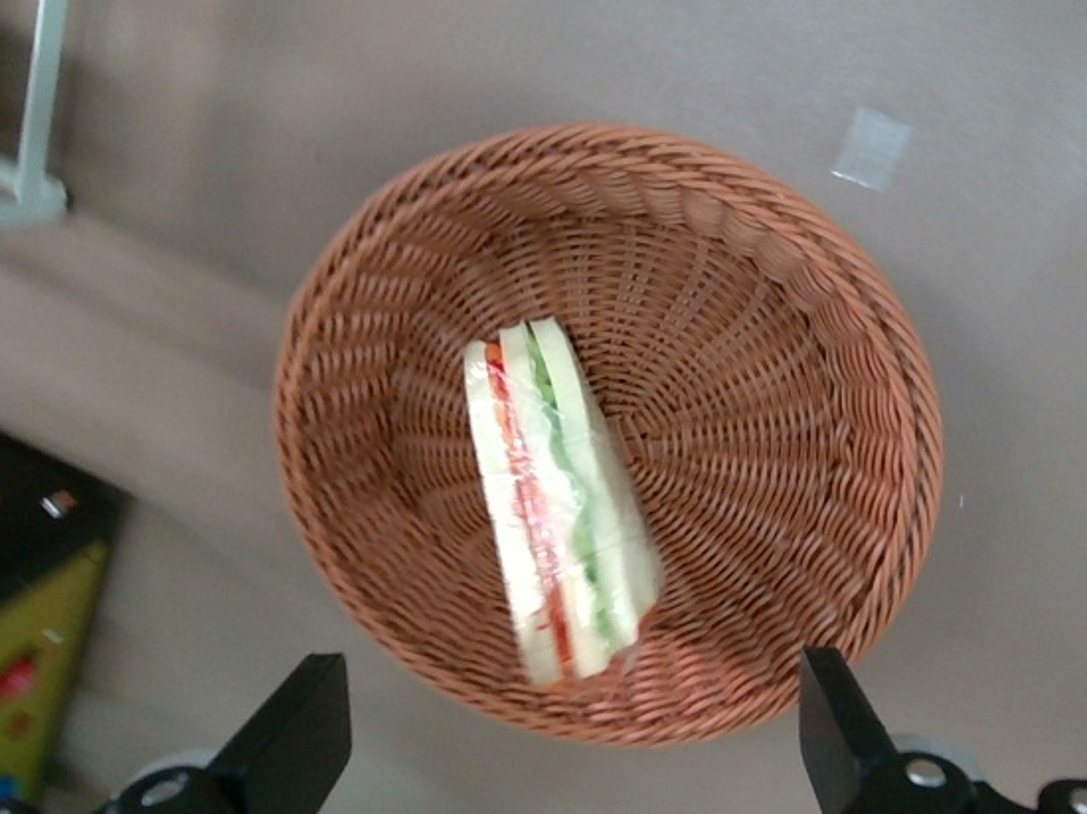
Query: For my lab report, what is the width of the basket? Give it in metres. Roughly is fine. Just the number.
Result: 0.29
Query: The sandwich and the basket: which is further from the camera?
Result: basket
